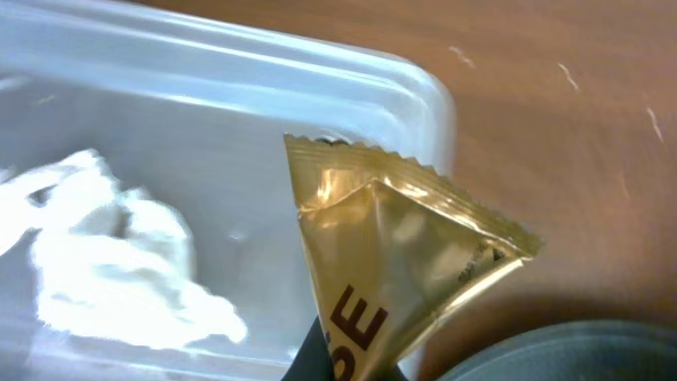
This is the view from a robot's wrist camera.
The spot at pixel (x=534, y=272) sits twenty-six centimetres from the camera.
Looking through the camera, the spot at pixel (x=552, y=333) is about twenty-five centimetres away.
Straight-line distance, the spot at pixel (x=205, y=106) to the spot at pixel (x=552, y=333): twenty-nine centimetres.
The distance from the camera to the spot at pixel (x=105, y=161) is twenty-five centimetres.
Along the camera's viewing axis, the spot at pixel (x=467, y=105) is twenty-seven centimetres out.
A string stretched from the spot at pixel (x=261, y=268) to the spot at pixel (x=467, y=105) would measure nineteen centimetres.
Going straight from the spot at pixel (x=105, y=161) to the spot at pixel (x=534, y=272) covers thirty-one centimetres.
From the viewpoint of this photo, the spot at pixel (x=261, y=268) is twenty-five centimetres away.
